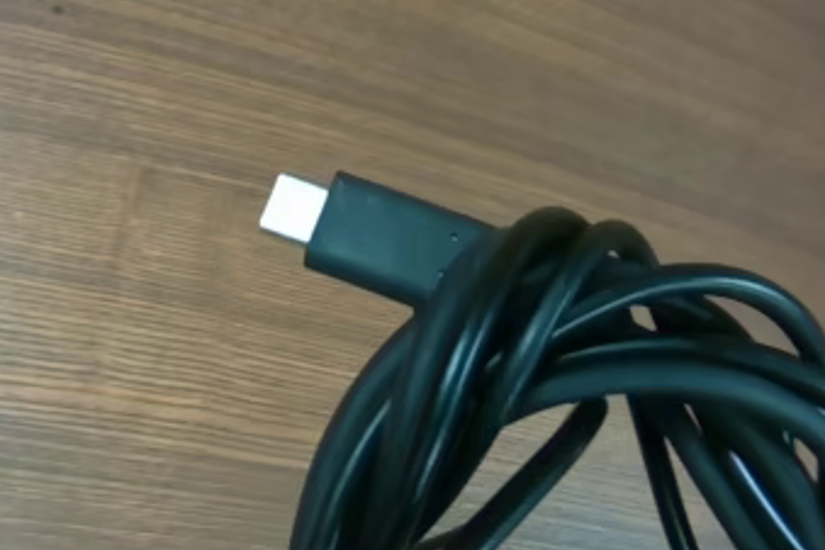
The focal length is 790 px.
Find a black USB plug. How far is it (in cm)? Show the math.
Location: (385, 239)
Endpoints: (354, 282), (388, 189)
Apparent size = √((388 - 354)² + (282 - 189)²) = 99 px
True size ≈ 1.2 cm
Depth = focal length × true size / apparent size = 790 × 1.2 / 99 = 9.6 cm
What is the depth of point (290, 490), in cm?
29.6
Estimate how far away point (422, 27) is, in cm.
35.0
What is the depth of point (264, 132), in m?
0.317
